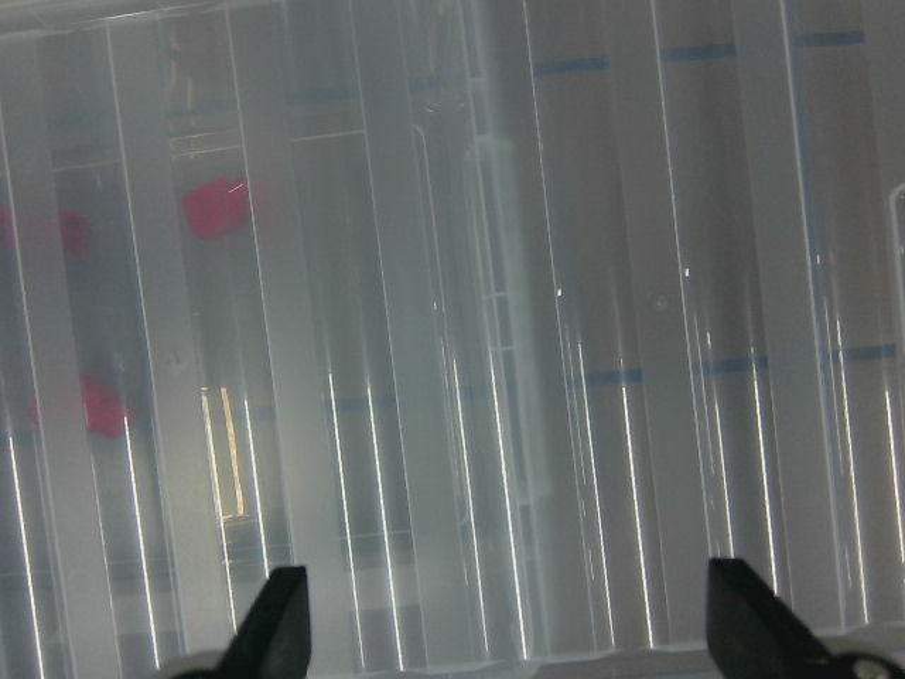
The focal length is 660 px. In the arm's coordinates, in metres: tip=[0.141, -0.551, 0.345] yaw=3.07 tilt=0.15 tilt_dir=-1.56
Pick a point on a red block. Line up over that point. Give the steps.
Red block: at (218, 205)
Going straight down, the gripper lands at: (479, 430)
Offset right in the image: about -0.196 m
Offset up in the image: about 0.177 m
Image right, in the arm's axes = (cos(yaw), sin(yaw)) = (cos(3.07), sin(3.07)) = (-0.997, 0.072)
Image up, in the arm's axes = (-sin(yaw), cos(yaw)) = (-0.072, -0.997)
Move = offset right * image right + offset up * image up = -0.196 * (-0.997, 0.072) + 0.177 * (-0.072, -0.997) = (0.183, -0.191) m
Goal = tip + move = (0.141, -0.551) + (0.183, -0.191) = (0.324, -0.742) m
Distance to move = sqrt(0.183^2 + (-0.191)^2) = 0.265 m
Already lined up (within 0.02 m)? 0.265 >= 0.02, so no
